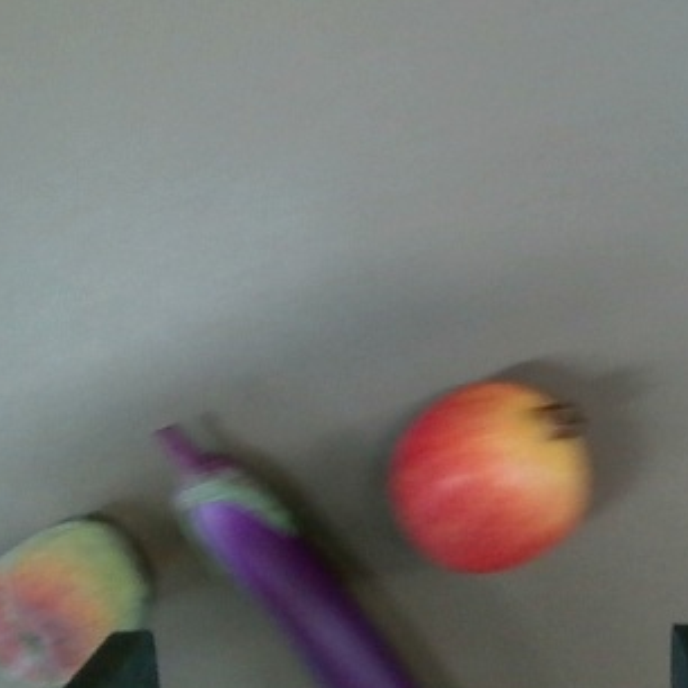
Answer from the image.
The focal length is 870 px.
Q: how wide would u say the fruit @ (491, 477) is
Use centimeters. Tell me briefly.
A: Side to side, the width of the fruit @ (491, 477) is about 8.1 centimetres.
Q: Please report the distance between the lens and the fruit @ (491, 477). Use centimeters. Tell me briefly.
A: The fruit @ (491, 477) is at a depth of 33.5 centimetres.
